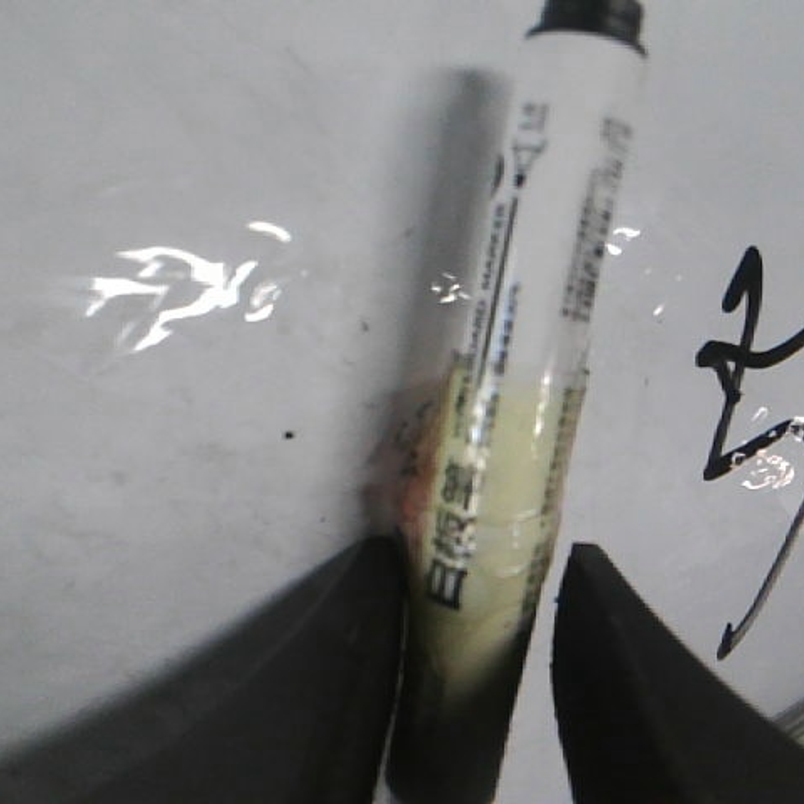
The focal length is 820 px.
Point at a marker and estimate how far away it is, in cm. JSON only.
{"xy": [479, 511], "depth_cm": 9.5}
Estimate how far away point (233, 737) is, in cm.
6.8
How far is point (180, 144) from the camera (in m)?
0.10
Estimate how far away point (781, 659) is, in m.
0.20
